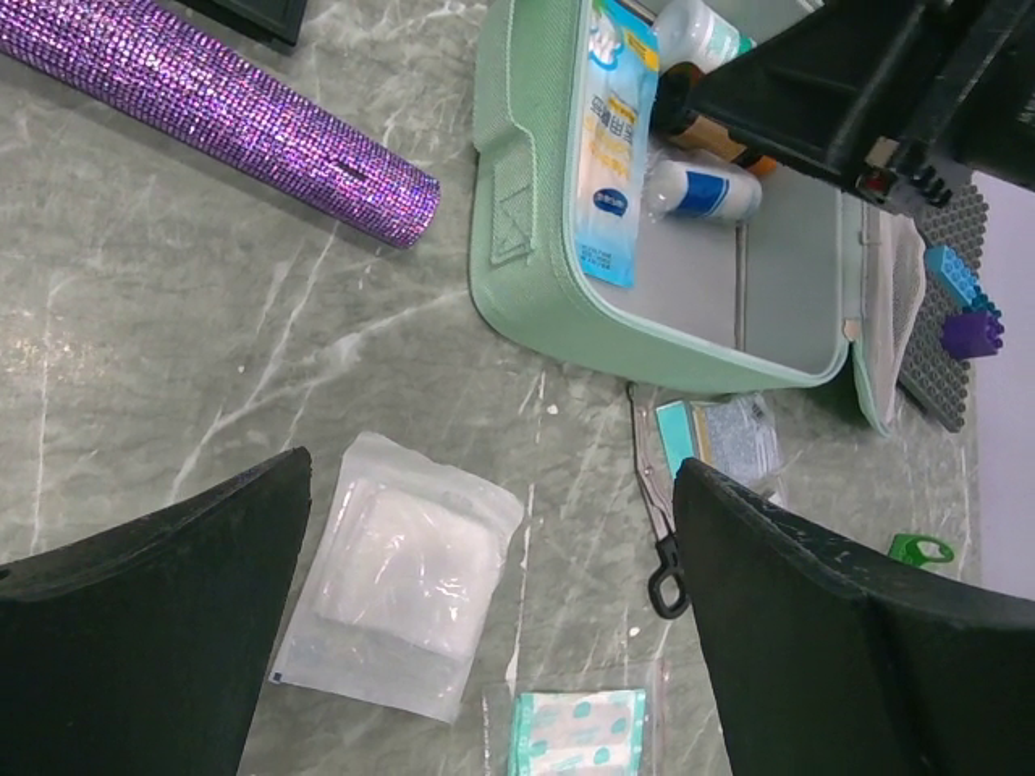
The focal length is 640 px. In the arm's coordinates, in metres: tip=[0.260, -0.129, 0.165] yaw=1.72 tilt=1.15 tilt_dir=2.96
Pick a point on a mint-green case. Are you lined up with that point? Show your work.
Mint-green case: at (731, 311)
Going straight down, the gripper lands at: (291, 477)
Gap right in the image: about 0.290 m
Gap up in the image: about 0.124 m
Image right, in the arm's axes = (cos(yaw), sin(yaw)) = (cos(1.72), sin(1.72)) = (-0.149, 0.989)
Image up, in the arm's axes = (-sin(yaw), cos(yaw)) = (-0.989, -0.149)
Move = gap right * image right + gap up * image up = 0.290 * (-0.149, 0.989) + 0.124 * (-0.989, -0.149) = (-0.166, 0.268) m
Goal = tip + move = (0.260, -0.129) + (-0.166, 0.268) = (0.094, 0.139) m
Distance to move = sqrt((-0.166)^2 + 0.268^2) = 0.315 m
Lined up (within 0.02 m)? 0.315 >= 0.02, so no
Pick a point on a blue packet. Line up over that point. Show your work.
Blue packet: at (623, 44)
Going straight down, the gripper lands at: (291, 477)
Gap right in the image: about 0.167 m
Gap up in the image: about 0.265 m
Image right, in the arm's axes = (cos(yaw), sin(yaw)) = (cos(1.72), sin(1.72)) = (-0.149, 0.989)
Image up, in the arm's axes = (-sin(yaw), cos(yaw)) = (-0.989, -0.149)
Move = gap right * image right + gap up * image up = 0.167 * (-0.149, 0.989) + 0.265 * (-0.989, -0.149) = (-0.287, 0.126) m
Goal = tip + move = (0.260, -0.129) + (-0.287, 0.126) = (-0.027, -0.003) m
Distance to move = sqrt((-0.287)^2 + 0.126^2) = 0.313 m
Lined up to begin with (within 0.02 m)? 0.313 >= 0.02, so no
